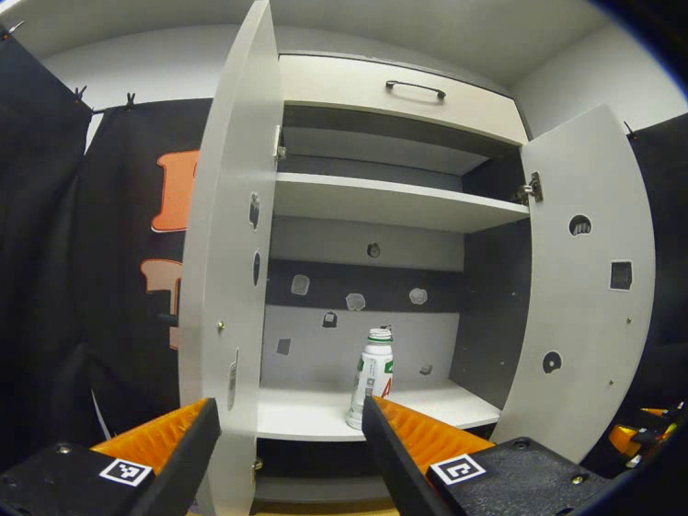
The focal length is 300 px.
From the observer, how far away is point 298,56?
1.456 ft

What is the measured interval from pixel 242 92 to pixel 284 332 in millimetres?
589

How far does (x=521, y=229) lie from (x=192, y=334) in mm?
589

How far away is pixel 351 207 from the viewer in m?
0.571

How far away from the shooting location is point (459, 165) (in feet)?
2.174

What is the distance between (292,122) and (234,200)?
0.407 meters

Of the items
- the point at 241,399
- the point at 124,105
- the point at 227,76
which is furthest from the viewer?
the point at 124,105

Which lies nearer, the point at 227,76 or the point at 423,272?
the point at 227,76

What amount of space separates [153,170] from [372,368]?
899mm

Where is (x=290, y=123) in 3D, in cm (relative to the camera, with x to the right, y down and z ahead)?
(-9.5, -29.8, 51.2)

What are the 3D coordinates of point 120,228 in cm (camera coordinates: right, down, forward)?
(-68.5, -10.8, 71.8)

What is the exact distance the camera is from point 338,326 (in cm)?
67.1

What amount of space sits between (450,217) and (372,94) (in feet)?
1.039

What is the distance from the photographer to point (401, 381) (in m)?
0.691

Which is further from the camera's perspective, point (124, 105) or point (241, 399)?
point (124, 105)

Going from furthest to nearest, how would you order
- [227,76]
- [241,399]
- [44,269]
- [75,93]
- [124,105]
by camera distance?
1. [124,105]
2. [75,93]
3. [44,269]
4. [241,399]
5. [227,76]

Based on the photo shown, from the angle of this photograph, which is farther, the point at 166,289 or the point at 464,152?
the point at 166,289

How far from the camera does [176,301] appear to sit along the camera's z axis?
2.366ft

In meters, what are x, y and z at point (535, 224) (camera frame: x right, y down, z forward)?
(0.359, -0.068, 0.458)

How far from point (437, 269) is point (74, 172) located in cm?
116.2

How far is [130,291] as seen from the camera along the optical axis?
705 mm

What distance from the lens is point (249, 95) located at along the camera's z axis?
19.5cm

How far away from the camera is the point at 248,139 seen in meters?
0.217
